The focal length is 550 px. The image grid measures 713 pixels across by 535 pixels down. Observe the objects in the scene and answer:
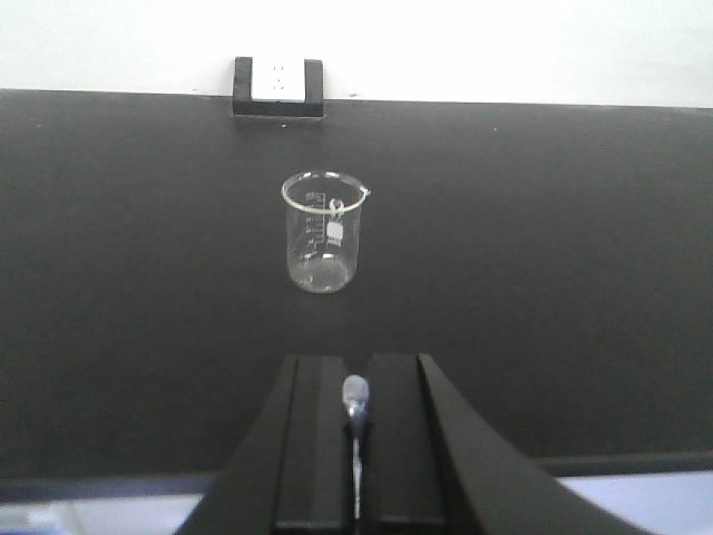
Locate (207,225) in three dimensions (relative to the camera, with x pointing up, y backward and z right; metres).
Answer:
(0.027, -0.612, -0.165)

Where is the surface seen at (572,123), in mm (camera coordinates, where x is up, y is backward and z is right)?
(217, -945, 367)

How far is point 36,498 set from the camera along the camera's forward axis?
362 mm

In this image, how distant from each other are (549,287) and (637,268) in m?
0.114

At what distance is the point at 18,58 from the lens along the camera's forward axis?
0.896 meters

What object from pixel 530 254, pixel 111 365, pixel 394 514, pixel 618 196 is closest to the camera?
pixel 394 514

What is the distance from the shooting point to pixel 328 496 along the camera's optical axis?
0.262 ft

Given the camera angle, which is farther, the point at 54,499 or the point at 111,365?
the point at 111,365

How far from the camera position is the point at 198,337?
0.470 m

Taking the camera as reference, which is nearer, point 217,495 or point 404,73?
point 217,495

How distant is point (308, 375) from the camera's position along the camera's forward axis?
0.110 meters

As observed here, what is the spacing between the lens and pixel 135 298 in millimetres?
506

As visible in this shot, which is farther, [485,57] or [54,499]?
[485,57]

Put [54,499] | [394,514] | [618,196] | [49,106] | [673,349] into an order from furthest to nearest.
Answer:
[49,106]
[618,196]
[673,349]
[54,499]
[394,514]

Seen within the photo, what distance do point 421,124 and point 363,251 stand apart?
0.390m

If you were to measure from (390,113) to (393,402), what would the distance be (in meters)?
0.880

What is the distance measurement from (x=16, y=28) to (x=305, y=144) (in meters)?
0.503

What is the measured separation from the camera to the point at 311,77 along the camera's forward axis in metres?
0.913

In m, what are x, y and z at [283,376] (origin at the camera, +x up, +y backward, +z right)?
(-0.025, -0.111, -0.015)

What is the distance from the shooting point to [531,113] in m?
0.974

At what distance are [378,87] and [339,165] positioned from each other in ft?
0.917

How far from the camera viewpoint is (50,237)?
22.67 inches

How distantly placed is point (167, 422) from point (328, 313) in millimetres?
165
